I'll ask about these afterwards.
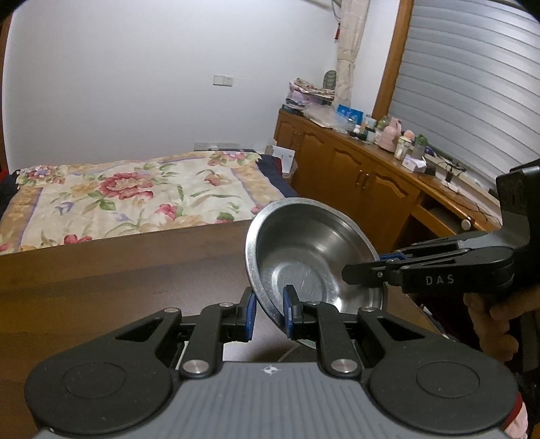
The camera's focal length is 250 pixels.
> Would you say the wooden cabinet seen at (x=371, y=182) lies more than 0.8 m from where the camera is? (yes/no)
yes
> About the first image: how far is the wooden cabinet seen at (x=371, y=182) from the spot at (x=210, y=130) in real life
1.42 m
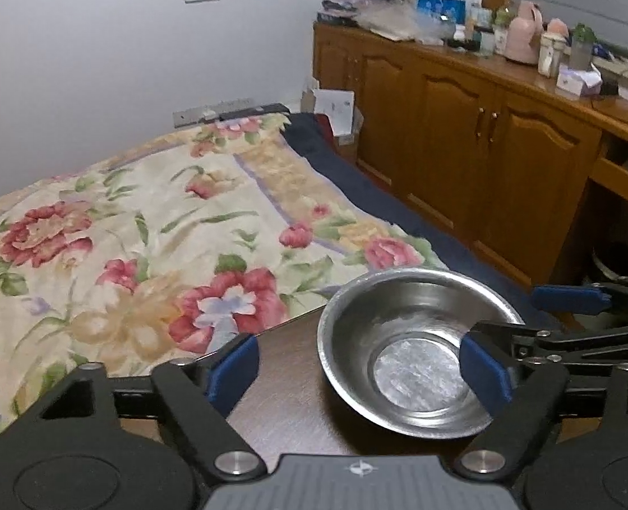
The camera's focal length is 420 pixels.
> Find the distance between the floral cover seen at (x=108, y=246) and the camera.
0.82 m
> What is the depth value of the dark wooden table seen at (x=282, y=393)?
0.26 m
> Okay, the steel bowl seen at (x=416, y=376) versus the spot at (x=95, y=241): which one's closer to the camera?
the steel bowl seen at (x=416, y=376)
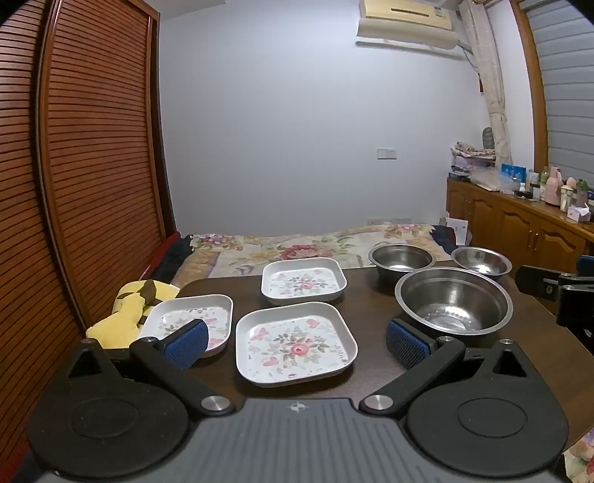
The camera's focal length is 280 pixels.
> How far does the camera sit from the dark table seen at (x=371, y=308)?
0.43 m
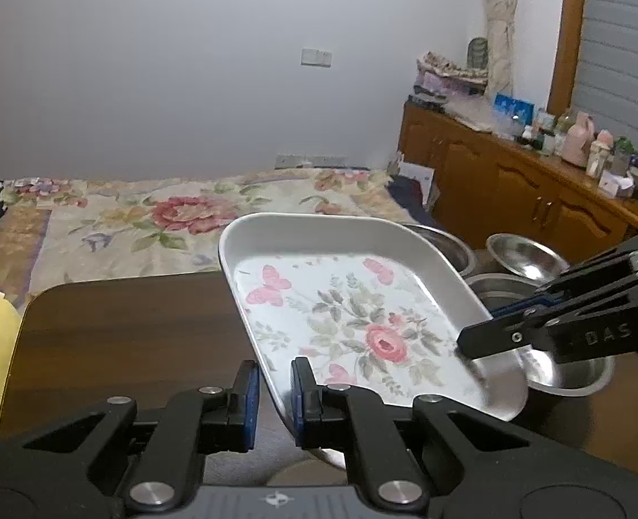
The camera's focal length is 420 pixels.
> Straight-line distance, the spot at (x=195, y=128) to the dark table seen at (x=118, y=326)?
1.91 m
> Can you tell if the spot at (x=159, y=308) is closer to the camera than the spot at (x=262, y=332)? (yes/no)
no
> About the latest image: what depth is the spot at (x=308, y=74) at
2.13 m
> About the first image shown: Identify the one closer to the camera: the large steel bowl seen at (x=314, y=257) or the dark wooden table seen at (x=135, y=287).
the large steel bowl
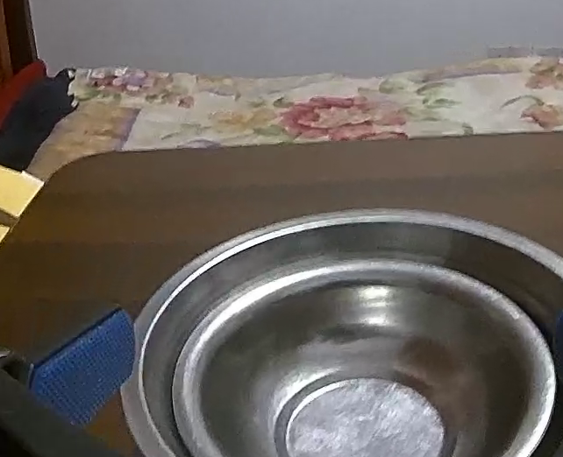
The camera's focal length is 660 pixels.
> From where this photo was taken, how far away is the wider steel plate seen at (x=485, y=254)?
0.27 m
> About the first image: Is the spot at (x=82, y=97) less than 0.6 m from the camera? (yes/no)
no
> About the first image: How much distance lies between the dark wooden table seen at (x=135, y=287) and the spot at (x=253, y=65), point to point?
2.15 m
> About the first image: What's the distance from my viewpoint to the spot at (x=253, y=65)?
1.80 m
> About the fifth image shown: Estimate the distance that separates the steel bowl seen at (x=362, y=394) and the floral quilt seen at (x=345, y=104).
1.22 m
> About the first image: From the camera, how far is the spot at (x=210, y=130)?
2.02 m
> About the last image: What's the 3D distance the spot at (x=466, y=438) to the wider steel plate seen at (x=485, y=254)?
0.08 m
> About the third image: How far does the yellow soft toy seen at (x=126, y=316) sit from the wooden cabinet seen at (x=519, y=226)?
1.91 m
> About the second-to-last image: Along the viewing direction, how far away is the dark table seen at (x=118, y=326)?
0.36 m
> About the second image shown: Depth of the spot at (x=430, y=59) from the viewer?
1.35 m
